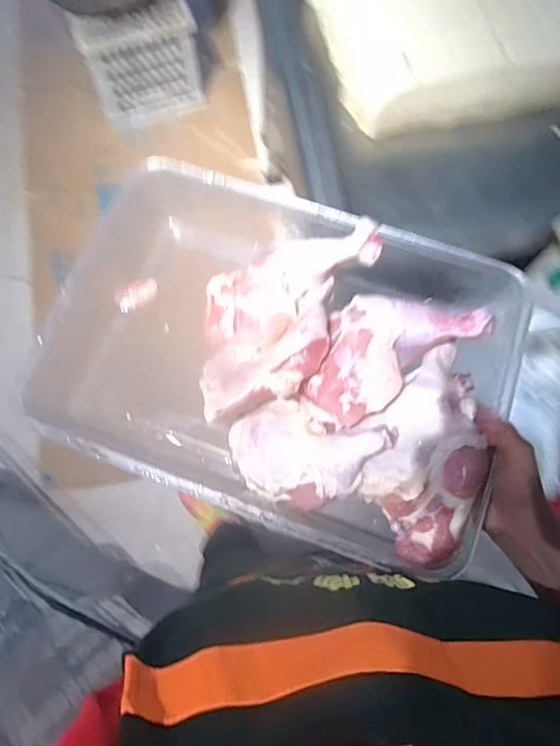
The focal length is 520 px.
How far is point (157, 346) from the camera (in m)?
0.431
